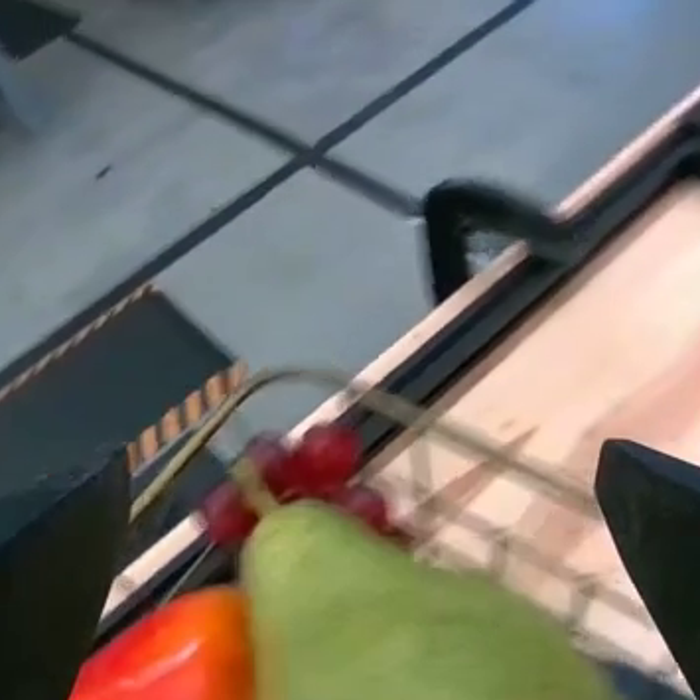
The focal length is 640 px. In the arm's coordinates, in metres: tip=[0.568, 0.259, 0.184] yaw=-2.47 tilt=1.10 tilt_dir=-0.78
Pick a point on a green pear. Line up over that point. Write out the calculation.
Green pear: at (399, 630)
Where the gripper would land: (394, 568)
Gap right in the image ≈ 0.001 m
Gap up in the image ≈ -0.015 m
Image right, in the arm's axes = (cos(yaw), sin(yaw)) = (cos(-2.47), sin(-2.47)) = (-0.783, -0.622)
Image up, in the arm's axes = (-sin(yaw), cos(yaw)) = (0.622, -0.783)
Move = gap right · image right + gap up · image up = 0.001 · (-0.783, -0.622) + (-0.015) · (0.622, -0.783) = (-0.010, 0.011) m
Goal = tip + move = (0.568, 0.259) + (-0.010, 0.011) = (0.558, 0.270) m
Length of the move = √((-0.010)² + 0.011²) = 0.015 m
Lined up already (within 0.02 m)? 0.015 < 0.02, so yes
